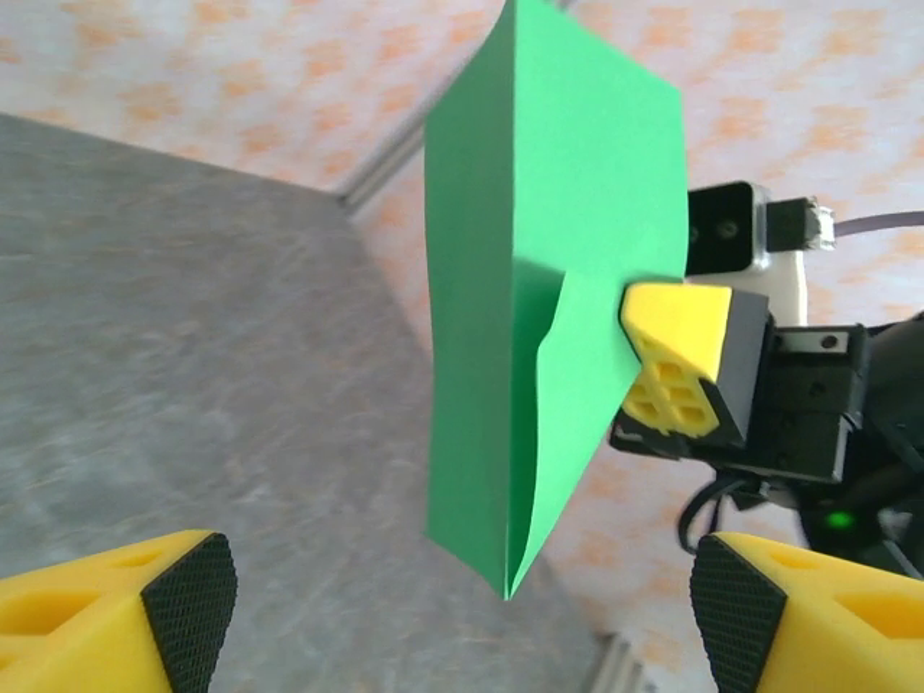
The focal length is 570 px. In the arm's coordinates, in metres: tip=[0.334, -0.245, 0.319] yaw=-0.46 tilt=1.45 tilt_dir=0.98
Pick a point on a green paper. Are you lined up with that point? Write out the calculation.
Green paper: at (556, 173)
Where the gripper would land if lowered vertically: below the picture
Offset right in the picture ≈ 0.004 m
Offset up in the picture ≈ 0.123 m
Picture right, in the arm's axes = (cos(yaw), sin(yaw)) = (cos(-0.46), sin(-0.46)) = (0.896, -0.444)
Picture up, in the arm's axes = (-sin(yaw), cos(yaw)) = (0.444, 0.896)
Move = offset right * picture right + offset up * picture up = 0.004 * (0.896, -0.444) + 0.123 * (0.444, 0.896) = (0.058, 0.108) m
Goal = tip + move = (0.334, -0.245) + (0.058, 0.108) = (0.392, -0.137) m
Distance to move = sqrt(0.058^2 + 0.108^2) = 0.123 m
Lined up (within 0.02 m)? 0.123 >= 0.02, so no
